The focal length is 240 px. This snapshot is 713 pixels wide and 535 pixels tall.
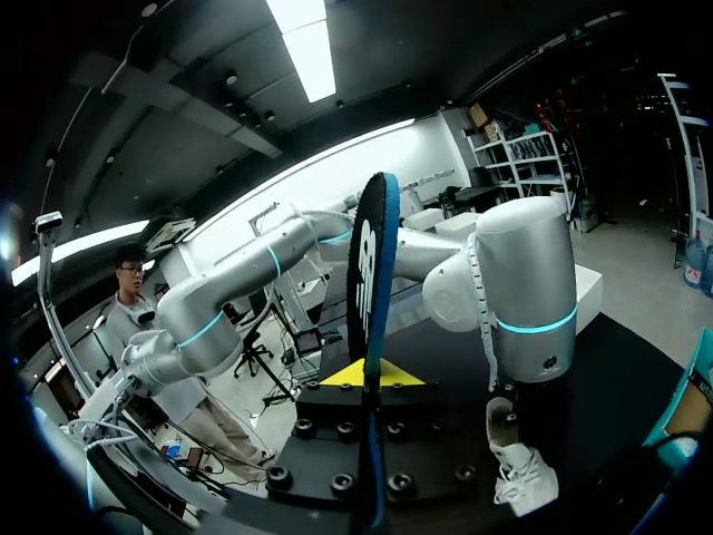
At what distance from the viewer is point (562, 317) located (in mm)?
166

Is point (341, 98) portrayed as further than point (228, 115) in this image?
Yes

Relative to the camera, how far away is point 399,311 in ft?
3.57

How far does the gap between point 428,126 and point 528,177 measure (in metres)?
2.38

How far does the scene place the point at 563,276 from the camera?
160mm

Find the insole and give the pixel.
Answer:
(373, 280)

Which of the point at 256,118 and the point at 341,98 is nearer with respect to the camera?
the point at 256,118

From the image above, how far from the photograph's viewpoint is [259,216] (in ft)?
6.13

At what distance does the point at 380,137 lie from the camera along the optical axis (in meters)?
4.29

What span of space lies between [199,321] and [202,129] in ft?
12.02

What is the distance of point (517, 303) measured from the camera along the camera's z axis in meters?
0.19

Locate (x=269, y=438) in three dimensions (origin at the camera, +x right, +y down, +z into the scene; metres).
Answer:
(-0.876, 1.377, 1.464)

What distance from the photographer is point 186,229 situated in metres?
3.83

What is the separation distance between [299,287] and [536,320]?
2.78 m

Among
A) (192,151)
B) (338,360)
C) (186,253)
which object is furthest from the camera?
(186,253)

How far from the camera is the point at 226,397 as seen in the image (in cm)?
223.5

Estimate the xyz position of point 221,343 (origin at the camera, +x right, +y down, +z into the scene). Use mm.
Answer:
(-263, 120, 330)

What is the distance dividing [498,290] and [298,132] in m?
5.17
